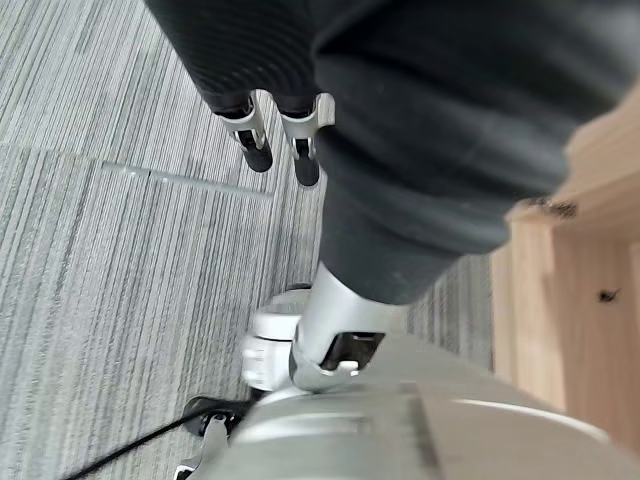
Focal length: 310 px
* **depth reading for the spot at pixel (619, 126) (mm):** 394
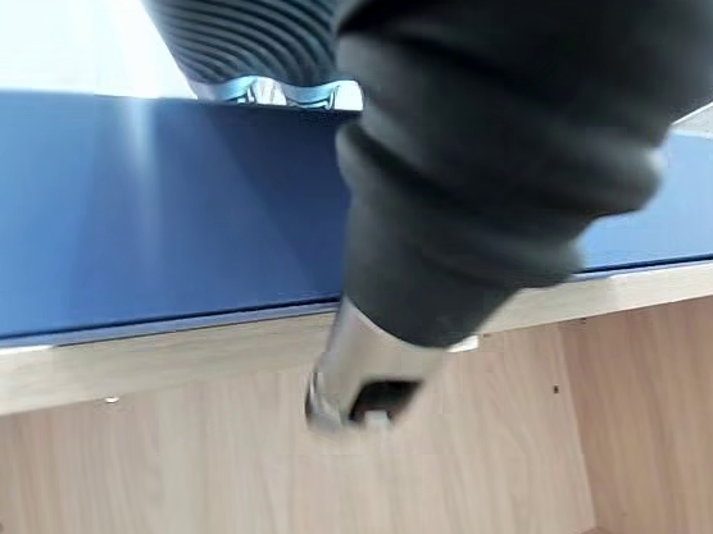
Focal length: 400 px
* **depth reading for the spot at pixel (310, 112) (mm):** 108
